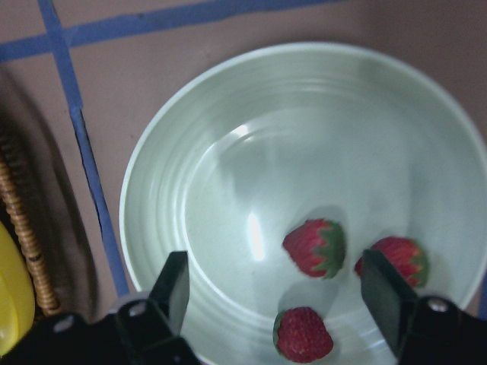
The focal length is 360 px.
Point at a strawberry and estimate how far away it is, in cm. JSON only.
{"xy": [315, 245], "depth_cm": 18.4}
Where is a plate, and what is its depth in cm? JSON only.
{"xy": [293, 133], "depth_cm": 18.8}
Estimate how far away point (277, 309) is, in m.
0.23
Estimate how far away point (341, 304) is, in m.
0.22
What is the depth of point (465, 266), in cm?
19.1
